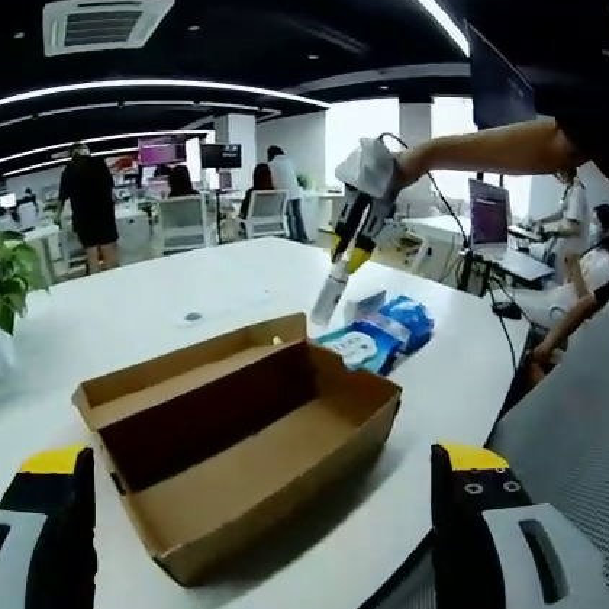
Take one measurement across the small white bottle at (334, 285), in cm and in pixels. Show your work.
Real size ~ 11.5 cm
Edges: (317, 324), (346, 261)
Apparent size = sqrt((346 - 317)**2 + (324 - 261)**2) = 69 px
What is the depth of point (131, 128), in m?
5.520
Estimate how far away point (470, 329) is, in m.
0.593
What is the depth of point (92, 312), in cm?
71.7
